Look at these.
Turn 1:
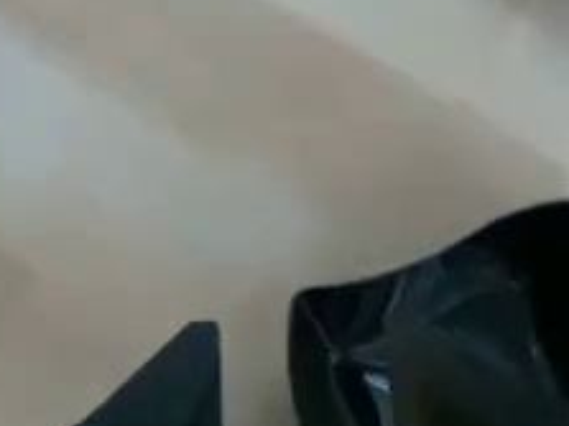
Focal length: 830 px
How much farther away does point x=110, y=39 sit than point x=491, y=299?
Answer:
2.7 cm
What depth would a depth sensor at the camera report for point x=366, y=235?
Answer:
21.0 cm
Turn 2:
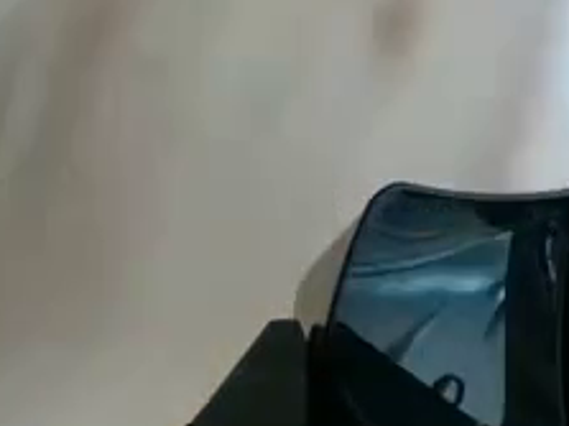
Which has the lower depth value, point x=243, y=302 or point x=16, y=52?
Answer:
Point x=16, y=52
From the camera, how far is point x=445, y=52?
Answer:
20.6 cm
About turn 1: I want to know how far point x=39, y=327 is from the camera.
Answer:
19.3 cm
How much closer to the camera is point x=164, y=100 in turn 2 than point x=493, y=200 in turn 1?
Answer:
4.3 cm
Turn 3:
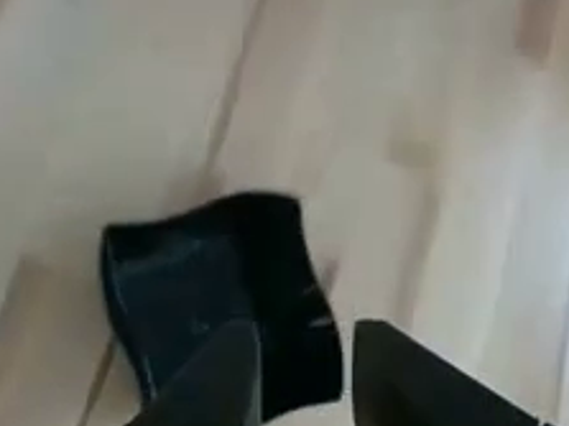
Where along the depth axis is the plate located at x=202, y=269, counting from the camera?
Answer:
29.9 cm
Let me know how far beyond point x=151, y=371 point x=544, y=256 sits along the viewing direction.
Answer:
14.4 cm
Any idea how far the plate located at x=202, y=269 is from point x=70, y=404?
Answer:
7.4 cm
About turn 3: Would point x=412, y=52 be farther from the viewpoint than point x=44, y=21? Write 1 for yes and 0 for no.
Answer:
1
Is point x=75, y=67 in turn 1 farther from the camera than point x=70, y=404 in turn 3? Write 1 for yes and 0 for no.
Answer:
0
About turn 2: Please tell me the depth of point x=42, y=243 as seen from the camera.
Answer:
16.4 cm
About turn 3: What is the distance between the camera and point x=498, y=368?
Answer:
40.9 cm
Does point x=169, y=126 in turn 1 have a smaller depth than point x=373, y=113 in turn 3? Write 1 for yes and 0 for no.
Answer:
1
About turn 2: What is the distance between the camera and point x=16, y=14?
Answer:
15.8 cm
